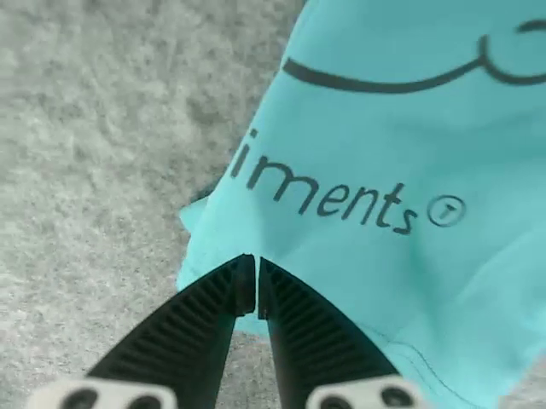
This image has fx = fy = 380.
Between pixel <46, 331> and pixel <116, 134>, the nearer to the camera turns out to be pixel <116, 134>.
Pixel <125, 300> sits 0.20 m from the camera.
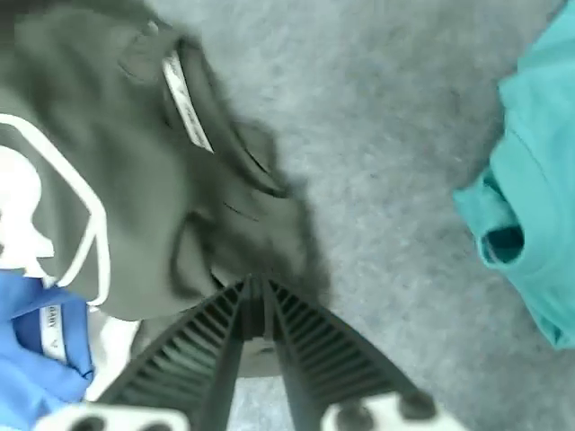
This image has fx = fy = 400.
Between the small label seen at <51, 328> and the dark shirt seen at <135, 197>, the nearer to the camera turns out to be the dark shirt.
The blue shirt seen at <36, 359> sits 0.23 m from the camera.
